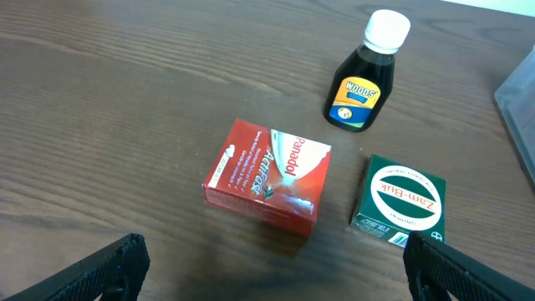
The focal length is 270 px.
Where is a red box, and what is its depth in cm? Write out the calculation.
Location: (267, 177)
Edge pixels: (218, 157), (321, 192)
Size in pixels = √((321 − 218)² + (192 − 157)²) = 109 px
Physical size ≈ 8.3 cm
Depth = focal length × physical size ÷ size in pixels = 270 × 8.3 ÷ 109 = 20.6 cm
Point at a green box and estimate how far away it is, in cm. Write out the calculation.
Location: (400, 201)
Edge pixels: (390, 242), (417, 170)
Size in pixels = √((417 − 390)² + (242 − 170)²) = 77 px
Physical size ≈ 6.5 cm
Depth = focal length × physical size ÷ size in pixels = 270 × 6.5 ÷ 77 = 22.8 cm
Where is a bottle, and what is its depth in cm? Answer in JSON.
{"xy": [361, 84], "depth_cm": 23.6}
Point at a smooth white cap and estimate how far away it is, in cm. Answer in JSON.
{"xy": [389, 28], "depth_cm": 20.2}
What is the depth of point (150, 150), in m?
0.248
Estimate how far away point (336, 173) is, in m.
0.250
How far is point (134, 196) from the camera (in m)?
0.220
